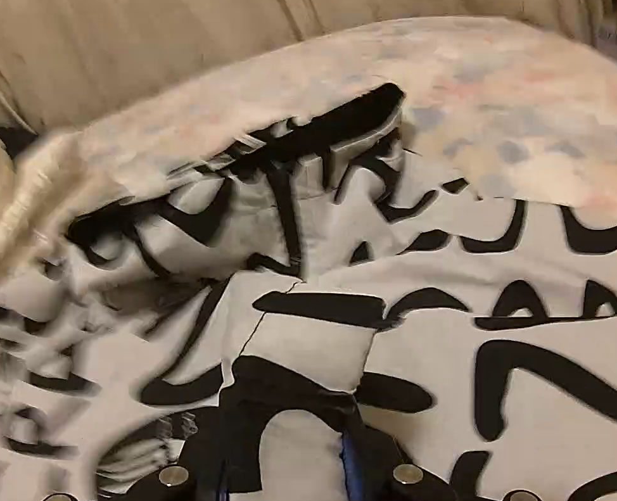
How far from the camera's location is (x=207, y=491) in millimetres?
67

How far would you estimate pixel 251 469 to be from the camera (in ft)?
0.246

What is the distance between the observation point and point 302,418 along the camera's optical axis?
0.307 ft

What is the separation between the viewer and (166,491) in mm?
63

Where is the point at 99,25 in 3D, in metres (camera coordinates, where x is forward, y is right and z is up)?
(1.038, -0.686, 0.804)

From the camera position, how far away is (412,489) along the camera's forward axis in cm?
6.6

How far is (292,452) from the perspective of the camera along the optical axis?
0.082 m

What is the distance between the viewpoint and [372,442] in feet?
0.280

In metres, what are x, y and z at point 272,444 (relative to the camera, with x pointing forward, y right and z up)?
(0.084, -0.008, -0.046)

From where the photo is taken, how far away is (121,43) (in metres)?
1.094

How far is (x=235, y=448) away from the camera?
0.264 feet
